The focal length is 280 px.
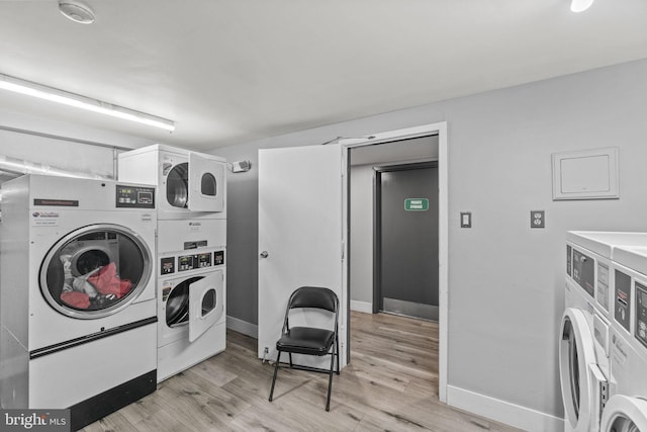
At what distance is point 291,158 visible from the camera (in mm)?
2652

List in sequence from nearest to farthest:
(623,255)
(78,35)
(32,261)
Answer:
(623,255), (78,35), (32,261)

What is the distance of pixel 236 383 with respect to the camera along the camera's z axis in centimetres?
236

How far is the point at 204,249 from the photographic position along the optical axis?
2711 mm

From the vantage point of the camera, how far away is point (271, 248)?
9.00 feet

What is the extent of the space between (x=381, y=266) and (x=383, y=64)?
121 inches

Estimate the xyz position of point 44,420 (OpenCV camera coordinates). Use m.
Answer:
(-1.71, 1.26, 1.72)

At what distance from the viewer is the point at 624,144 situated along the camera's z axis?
5.32 feet

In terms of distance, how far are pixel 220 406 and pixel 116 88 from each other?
2421 mm

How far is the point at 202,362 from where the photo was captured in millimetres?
2711

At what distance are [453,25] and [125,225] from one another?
246 cm

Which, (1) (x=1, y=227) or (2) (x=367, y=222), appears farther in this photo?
(2) (x=367, y=222)

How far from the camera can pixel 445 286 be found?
2.17 m

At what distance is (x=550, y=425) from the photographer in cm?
179

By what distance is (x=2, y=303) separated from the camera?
2039mm

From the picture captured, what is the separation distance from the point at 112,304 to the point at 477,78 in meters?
3.01

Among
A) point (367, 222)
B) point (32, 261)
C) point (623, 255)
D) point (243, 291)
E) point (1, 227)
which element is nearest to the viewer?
point (623, 255)

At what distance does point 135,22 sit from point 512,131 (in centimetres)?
229

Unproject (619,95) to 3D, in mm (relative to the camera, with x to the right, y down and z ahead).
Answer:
(1734, -705, 1639)

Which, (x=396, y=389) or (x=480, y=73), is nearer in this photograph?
(x=480, y=73)

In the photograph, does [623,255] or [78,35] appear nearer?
[623,255]

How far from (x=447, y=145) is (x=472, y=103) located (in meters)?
0.34

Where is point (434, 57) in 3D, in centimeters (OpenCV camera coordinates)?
(64, -92, 162)
